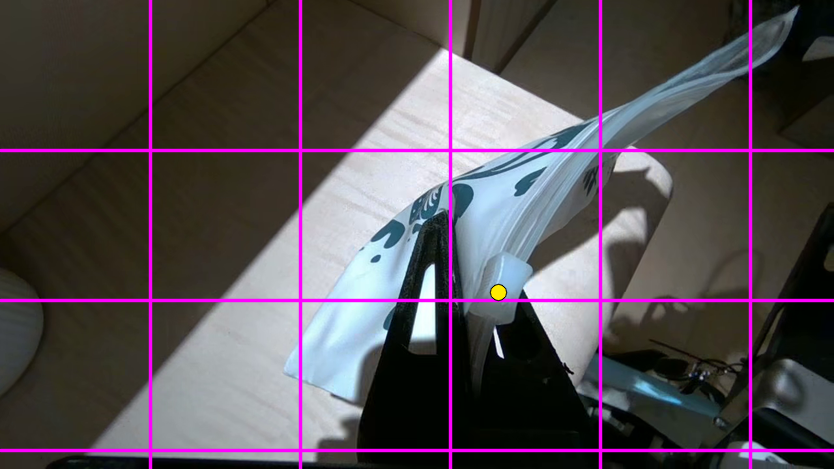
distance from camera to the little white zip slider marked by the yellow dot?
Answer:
8 cm
